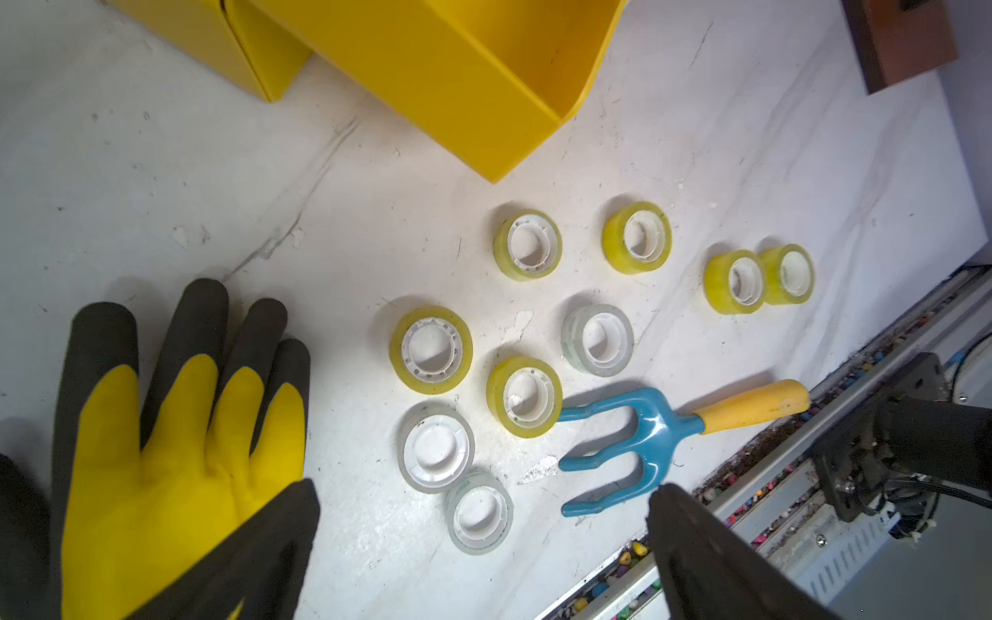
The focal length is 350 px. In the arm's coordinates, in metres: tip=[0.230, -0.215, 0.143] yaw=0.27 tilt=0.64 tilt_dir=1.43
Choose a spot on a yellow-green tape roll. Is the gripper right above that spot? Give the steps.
Yellow-green tape roll: at (525, 386)
Where the gripper would land: (430, 417)
Offset right in the picture ≈ 0.065 m
Offset up in the picture ≈ 0.015 m
Picture right, in the arm's axes = (cos(yaw), sin(yaw)) = (cos(0.27), sin(0.27)) = (0.964, 0.267)
Picture up, in the arm's axes = (-sin(yaw), cos(yaw)) = (-0.267, 0.964)
Move = offset right · picture right + offset up · picture up = 0.065 · (0.964, 0.267) + 0.015 · (-0.267, 0.964) = (0.059, 0.032) m
Goal = tip + move = (0.230, -0.215) + (0.059, 0.032) = (0.289, -0.183) m
Distance to move = √(0.059² + 0.032²) = 0.067 m
Lined up (within 0.02 m)? 0.067 ≥ 0.02, so no
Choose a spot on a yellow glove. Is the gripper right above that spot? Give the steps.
Yellow glove: at (163, 474)
Where the gripper would land: (430, 417)
Offset right in the picture ≈ -0.121 m
Offset up in the picture ≈ -0.014 m
Picture right, in the arm's axes = (cos(yaw), sin(yaw)) = (cos(0.27), sin(0.27)) = (0.964, 0.267)
Picture up, in the arm's axes = (-sin(yaw), cos(yaw)) = (-0.267, 0.964)
Move = offset right · picture right + offset up · picture up = -0.121 · (0.964, 0.267) + (-0.014) · (-0.267, 0.964) = (-0.113, -0.046) m
Goal = tip + move = (0.230, -0.215) + (-0.113, -0.046) = (0.117, -0.261) m
Distance to move = √((-0.113)² + (-0.046)²) = 0.122 m
Lined up (within 0.02 m)? 0.122 ≥ 0.02, so no
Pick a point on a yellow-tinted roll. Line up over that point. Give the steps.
Yellow-tinted roll: at (787, 263)
Where the gripper would land: (430, 417)
Offset right in the picture ≈ 0.304 m
Offset up in the picture ≈ 0.107 m
Picture right, in the arm's axes = (cos(yaw), sin(yaw)) = (cos(0.27), sin(0.27)) = (0.964, 0.267)
Picture up, in the arm's axes = (-sin(yaw), cos(yaw)) = (-0.267, 0.964)
Move = offset right · picture right + offset up · picture up = 0.304 · (0.964, 0.267) + 0.107 · (-0.267, 0.964) = (0.264, 0.184) m
Goal = tip + move = (0.230, -0.215) + (0.264, 0.184) = (0.494, -0.031) m
Distance to move = √(0.264² + 0.184²) = 0.322 m
Lined up before the move (within 0.02 m)? 0.322 ≥ 0.02, so no
